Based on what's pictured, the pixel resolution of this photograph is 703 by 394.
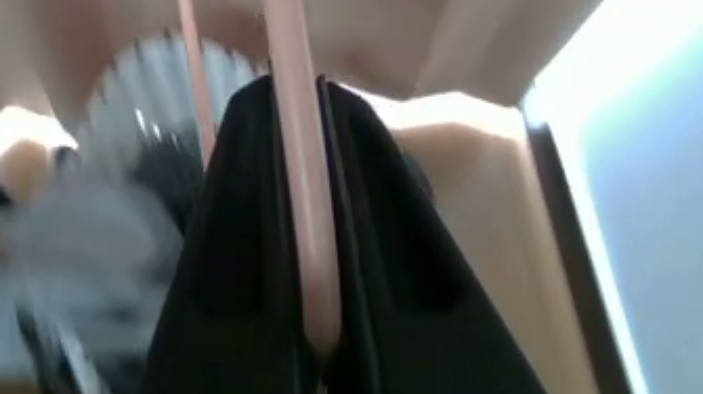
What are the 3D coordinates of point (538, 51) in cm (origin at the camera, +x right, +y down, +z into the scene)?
(28.0, -22.4, 107.4)

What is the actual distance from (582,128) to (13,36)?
0.814 m

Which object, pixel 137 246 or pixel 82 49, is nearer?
pixel 137 246

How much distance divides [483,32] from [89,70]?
57.8cm

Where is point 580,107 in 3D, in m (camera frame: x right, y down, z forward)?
(0.332, -0.134, 1.057)

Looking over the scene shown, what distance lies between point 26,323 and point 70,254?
7.1 cm

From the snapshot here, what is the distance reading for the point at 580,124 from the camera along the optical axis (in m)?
1.061

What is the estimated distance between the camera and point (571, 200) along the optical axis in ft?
3.581

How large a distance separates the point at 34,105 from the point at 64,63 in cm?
12.4

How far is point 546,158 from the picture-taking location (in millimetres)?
1151

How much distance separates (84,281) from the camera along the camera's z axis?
557mm

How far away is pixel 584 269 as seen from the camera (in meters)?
1.075

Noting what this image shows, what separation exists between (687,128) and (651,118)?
61 millimetres

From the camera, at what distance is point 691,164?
862 millimetres

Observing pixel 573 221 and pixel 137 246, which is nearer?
pixel 137 246

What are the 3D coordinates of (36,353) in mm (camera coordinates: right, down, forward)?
(-251, 126, 525)

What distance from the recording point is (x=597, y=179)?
1.034 meters

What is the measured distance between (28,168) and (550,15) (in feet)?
2.657

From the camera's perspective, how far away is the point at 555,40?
3.445 feet

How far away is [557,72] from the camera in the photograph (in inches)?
43.06
